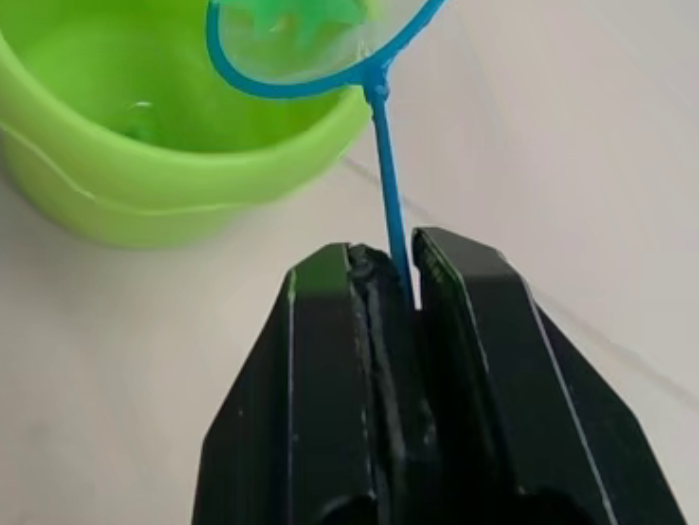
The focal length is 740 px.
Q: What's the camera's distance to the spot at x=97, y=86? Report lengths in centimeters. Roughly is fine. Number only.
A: 25
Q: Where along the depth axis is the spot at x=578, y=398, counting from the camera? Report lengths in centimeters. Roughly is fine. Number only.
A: 6
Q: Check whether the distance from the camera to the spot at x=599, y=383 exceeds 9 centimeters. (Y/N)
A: N.
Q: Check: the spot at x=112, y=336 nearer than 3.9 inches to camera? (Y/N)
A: N.
